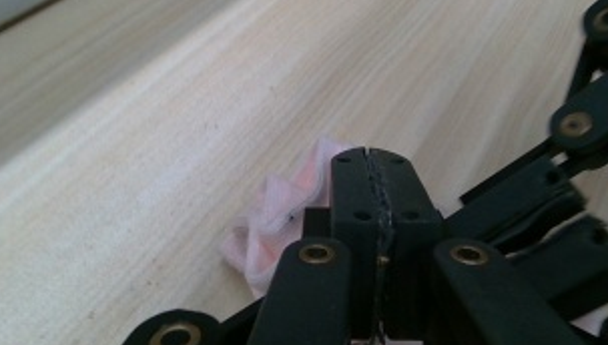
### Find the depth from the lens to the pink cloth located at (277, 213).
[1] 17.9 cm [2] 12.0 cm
2

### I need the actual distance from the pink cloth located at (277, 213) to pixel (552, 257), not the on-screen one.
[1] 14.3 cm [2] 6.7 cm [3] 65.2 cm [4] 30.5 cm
2

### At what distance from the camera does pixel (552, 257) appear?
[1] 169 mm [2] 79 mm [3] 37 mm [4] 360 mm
2

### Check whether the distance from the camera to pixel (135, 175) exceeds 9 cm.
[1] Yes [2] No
1

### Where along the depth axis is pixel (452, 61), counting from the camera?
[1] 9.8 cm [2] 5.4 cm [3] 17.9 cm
3

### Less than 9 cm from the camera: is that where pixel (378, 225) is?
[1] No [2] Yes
2

